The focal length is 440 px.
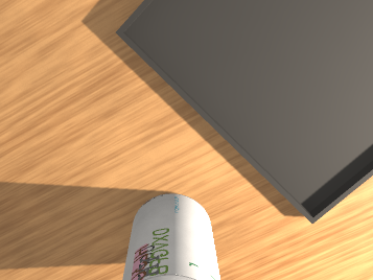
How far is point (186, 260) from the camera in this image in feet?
0.86

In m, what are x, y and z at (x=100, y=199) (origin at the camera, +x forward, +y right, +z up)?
(0.358, -0.071, -0.049)

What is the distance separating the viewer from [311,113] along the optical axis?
33.9cm

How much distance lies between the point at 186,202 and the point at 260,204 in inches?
2.54

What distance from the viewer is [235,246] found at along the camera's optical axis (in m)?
0.37

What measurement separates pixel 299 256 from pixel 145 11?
23.9 centimetres

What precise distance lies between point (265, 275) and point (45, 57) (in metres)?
0.26

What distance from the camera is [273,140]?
1.130 ft

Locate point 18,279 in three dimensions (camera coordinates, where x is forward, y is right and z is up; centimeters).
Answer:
(37.9, -15.1, -12.6)

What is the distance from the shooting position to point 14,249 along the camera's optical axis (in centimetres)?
37.0

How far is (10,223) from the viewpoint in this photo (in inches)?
14.28

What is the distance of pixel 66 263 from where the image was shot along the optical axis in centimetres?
37.5

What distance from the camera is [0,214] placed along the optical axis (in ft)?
1.18
